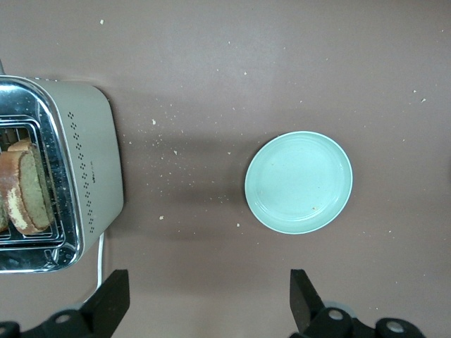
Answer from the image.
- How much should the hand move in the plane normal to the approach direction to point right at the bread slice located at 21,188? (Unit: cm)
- left: 20.6 centimeters and up: 3.4 centimeters
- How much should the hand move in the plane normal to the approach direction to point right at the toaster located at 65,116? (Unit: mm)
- left: 185 millimeters and up: 114 millimeters
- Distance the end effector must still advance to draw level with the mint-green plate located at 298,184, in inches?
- 14.0 inches
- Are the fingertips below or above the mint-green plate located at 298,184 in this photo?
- below
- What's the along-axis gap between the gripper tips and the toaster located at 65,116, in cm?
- 17.1 centimeters
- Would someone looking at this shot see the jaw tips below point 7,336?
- no
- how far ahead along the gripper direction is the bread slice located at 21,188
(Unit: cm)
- 12.2 centimeters
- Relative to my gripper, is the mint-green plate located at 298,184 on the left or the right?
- right
